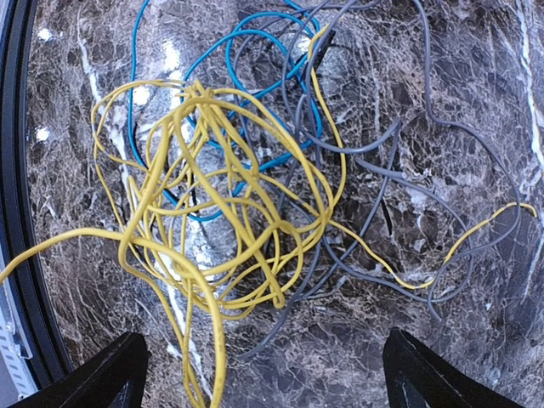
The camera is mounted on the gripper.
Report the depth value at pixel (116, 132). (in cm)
Approximately 14.9 cm.
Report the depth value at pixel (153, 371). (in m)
Approximately 0.154 m.
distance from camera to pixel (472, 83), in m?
Approximately 0.115 m.
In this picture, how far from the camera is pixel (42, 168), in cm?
Approximately 16.1 cm.
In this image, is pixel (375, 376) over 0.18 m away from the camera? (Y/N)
N.
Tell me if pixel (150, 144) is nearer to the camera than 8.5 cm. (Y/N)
N.
